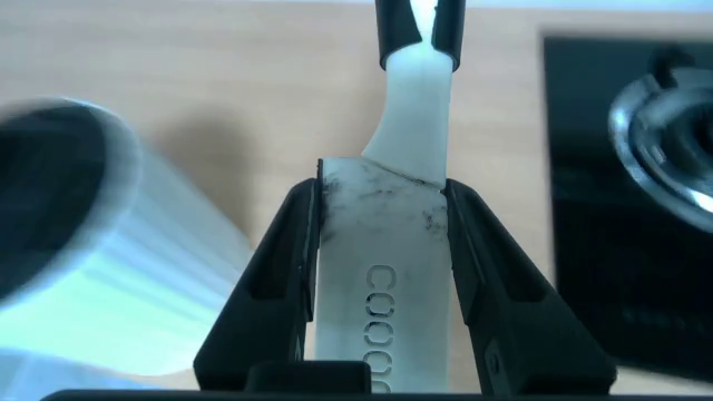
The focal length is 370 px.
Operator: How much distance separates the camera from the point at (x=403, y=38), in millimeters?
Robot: ~122 mm
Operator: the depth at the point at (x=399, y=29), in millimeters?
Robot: ~123 mm
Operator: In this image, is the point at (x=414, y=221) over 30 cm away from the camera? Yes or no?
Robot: No
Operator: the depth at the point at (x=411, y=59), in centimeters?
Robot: ~12.2 cm
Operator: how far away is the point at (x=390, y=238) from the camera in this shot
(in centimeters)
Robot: ~12.0 cm
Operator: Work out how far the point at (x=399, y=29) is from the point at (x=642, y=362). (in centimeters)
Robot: ~36.8 cm
